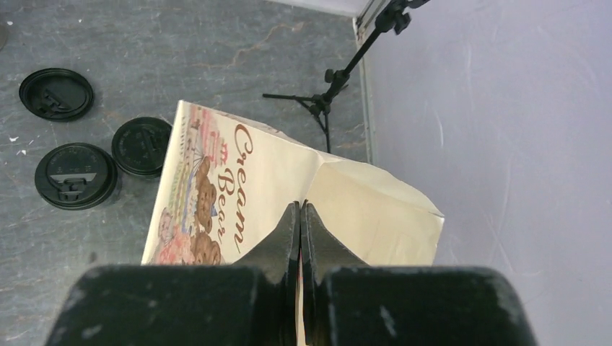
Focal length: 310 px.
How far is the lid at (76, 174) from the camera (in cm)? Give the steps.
True size ≈ 8.6 cm
Edges: (76, 143), (76, 209)
Size in the image = 209 - 143 = 66 px
Distance = focal length × true size / size in the image = 310 × 8.6 / 66 = 40.4 cm
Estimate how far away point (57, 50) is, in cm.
52.2
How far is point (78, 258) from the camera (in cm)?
45.9
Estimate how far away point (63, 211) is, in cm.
46.8
